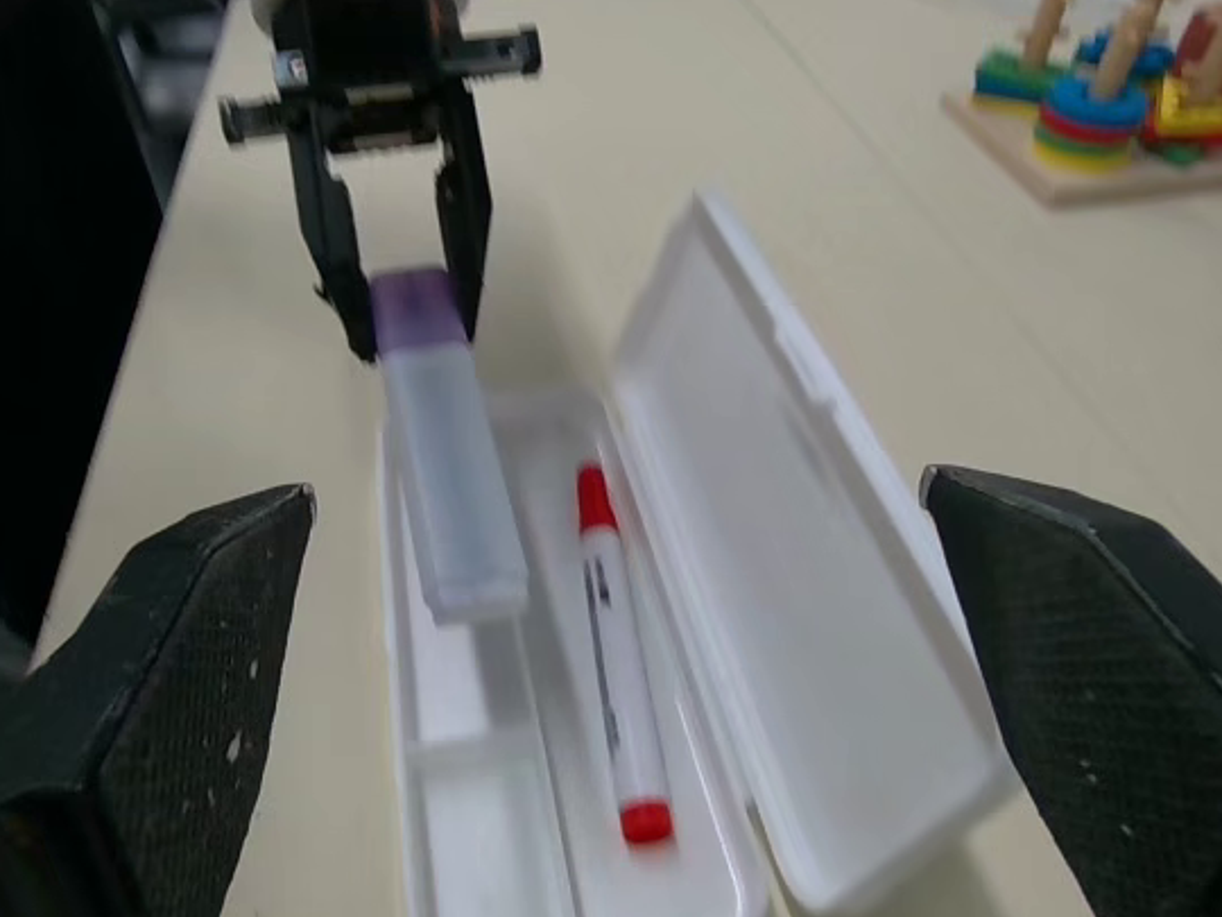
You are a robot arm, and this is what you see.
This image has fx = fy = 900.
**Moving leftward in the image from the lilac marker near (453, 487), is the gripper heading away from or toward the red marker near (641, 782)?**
away from

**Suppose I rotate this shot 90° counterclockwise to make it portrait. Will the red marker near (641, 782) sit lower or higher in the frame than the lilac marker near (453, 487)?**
higher

